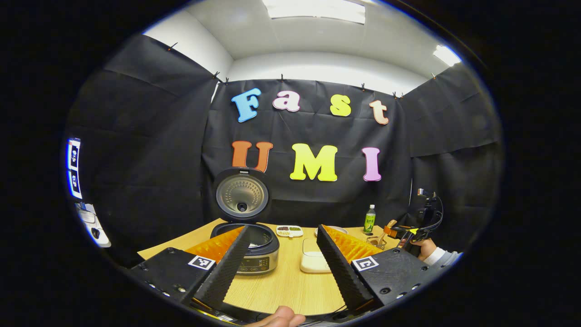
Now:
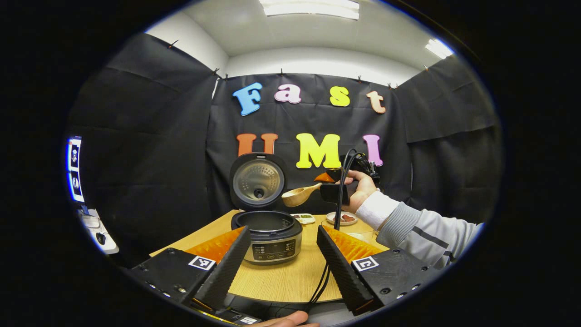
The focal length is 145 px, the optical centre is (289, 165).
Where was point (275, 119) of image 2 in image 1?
[271, 127]
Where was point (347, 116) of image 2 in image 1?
[347, 127]
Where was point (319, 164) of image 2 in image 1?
[314, 176]
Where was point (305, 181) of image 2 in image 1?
[297, 193]
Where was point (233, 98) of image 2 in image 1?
[231, 104]
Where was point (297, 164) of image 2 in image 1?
[291, 175]
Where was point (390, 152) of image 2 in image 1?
[390, 167]
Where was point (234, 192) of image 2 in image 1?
[218, 204]
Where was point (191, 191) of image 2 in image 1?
[184, 195]
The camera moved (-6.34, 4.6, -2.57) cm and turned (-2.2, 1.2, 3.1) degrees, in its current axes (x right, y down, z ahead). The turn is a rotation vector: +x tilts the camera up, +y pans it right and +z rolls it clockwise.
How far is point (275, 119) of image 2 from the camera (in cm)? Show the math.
In image 1: (271, 127)
Lens distortion: too large to triangulate
Depth by eye ≈ 105.1 cm
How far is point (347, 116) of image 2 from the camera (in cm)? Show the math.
In image 1: (347, 127)
Lens distortion: too large to triangulate
Depth by eye ≈ 104.1 cm
